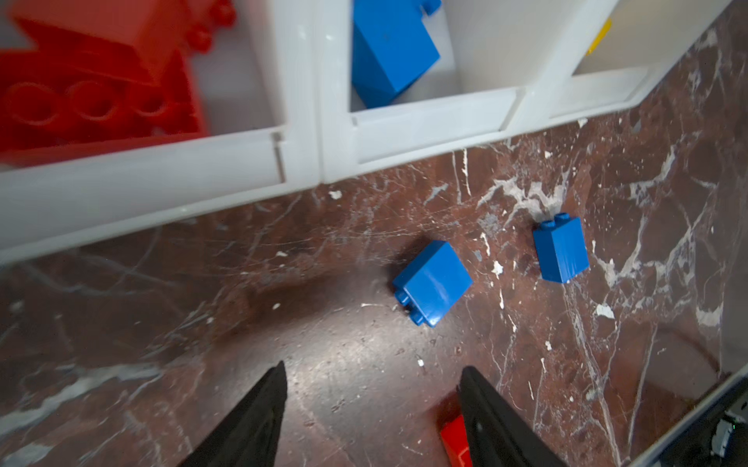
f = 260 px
Centering the claw on the red bin at (142, 193) means moving it 7.6cm to the left and 6.0cm up.
The axial distance from the jaws to the red bin at (142, 193) is 2.1cm.
